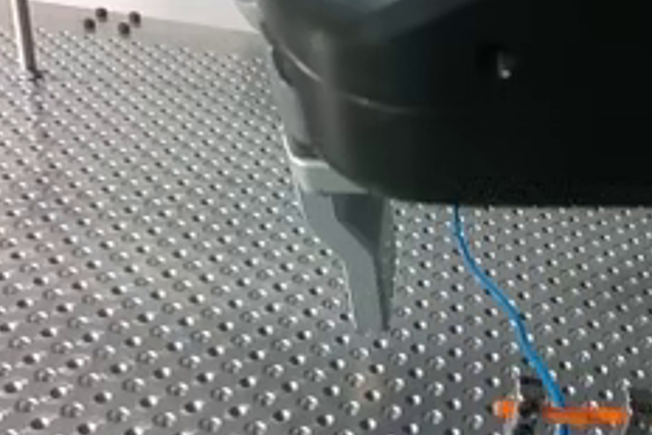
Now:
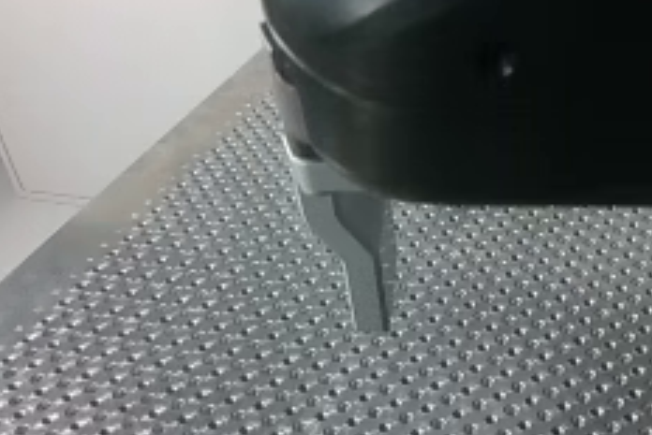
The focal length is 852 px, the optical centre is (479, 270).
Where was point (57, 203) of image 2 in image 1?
out of view
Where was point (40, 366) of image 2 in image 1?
out of view
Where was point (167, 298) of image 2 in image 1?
out of view
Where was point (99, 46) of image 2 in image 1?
out of view
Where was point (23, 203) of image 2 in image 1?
out of view
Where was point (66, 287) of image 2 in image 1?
out of view
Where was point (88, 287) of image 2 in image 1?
out of view
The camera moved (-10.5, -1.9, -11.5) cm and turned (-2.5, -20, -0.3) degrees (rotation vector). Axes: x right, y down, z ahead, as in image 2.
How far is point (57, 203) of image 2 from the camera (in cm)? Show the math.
Same point in image 1: out of view, so can't triangulate
Depth ≈ 212.3 cm
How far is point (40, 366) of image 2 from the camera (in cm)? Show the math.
Same point in image 1: out of view, so can't triangulate
Depth ≈ 55.1 cm
